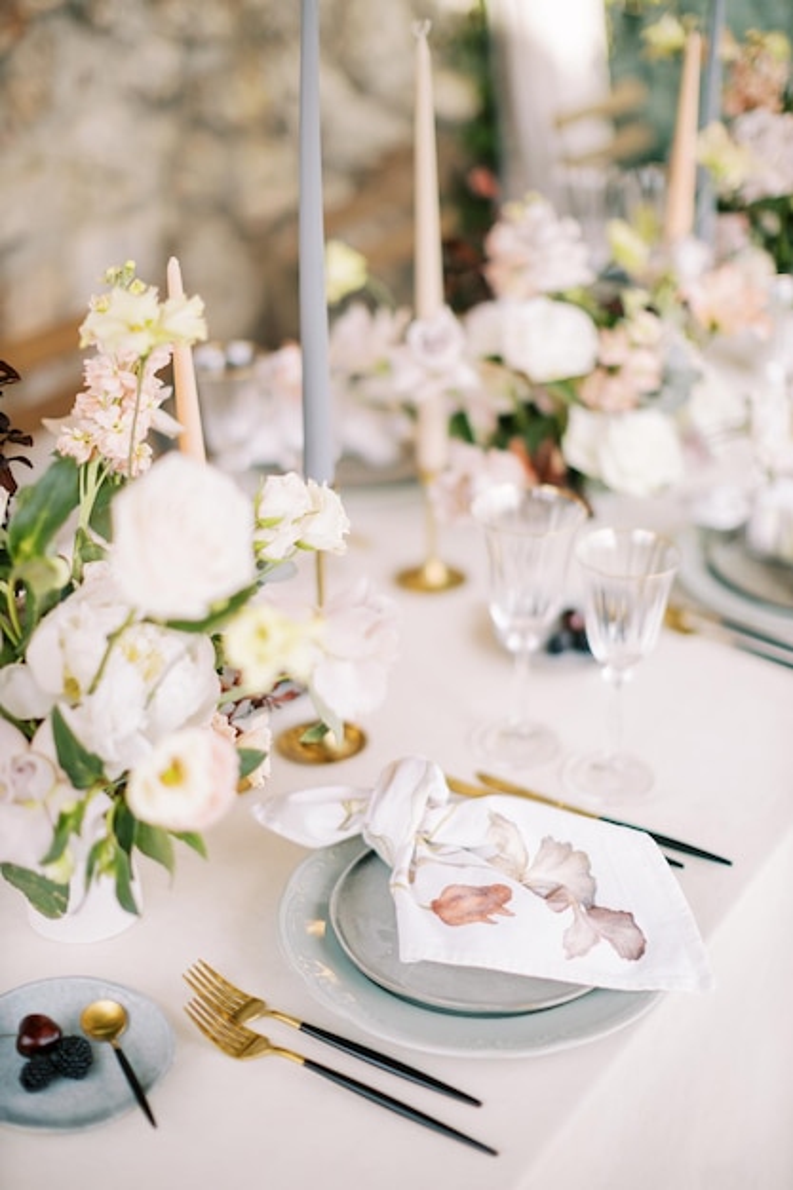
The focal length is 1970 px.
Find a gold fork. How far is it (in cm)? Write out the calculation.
Location: (265, 1046)
Edge pixels: (185, 1008), (493, 1149)
Size in the image = √((493 − 185)² + (1149 − 1008)²) = 339 px
Real size ≈ 20.7 cm
Depth = focal length × real size ÷ size in the image = 1970 × 20.7 ÷ 339 = 120.3 cm
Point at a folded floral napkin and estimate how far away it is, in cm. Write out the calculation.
Location: (510, 882)
Edge pixels: (263, 803), (704, 955)
Size in the image = √((704 − 263)² + (955 − 803)²) = 466 px
Real size ≈ 30.2 cm
Depth = focal length × real size ÷ size in the image = 1970 × 30.2 ÷ 466 = 127.7 cm
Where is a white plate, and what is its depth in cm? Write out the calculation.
Location: (413, 1017)
Edge pixels: (280, 926), (599, 1036)
Size in the image = √((599 − 280)² + (1036 − 926)²) = 337 px
Real size ≈ 20.5 cm
Depth = focal length × real size ÷ size in the image = 1970 × 20.5 ÷ 337 = 119.8 cm
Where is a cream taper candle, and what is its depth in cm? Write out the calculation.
Location: (428, 249)
Edge pixels: (425, 21), (432, 474)
Size in the image = √((432 − 425)² + (474 − 21)²) = 453 px
Real size ≈ 38.8 cm
Depth = focal length × real size ÷ size in the image = 1970 × 38.8 ÷ 453 = 168.7 cm
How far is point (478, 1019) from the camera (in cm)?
119.1
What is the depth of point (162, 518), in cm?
99.1
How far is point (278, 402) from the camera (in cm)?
184.0
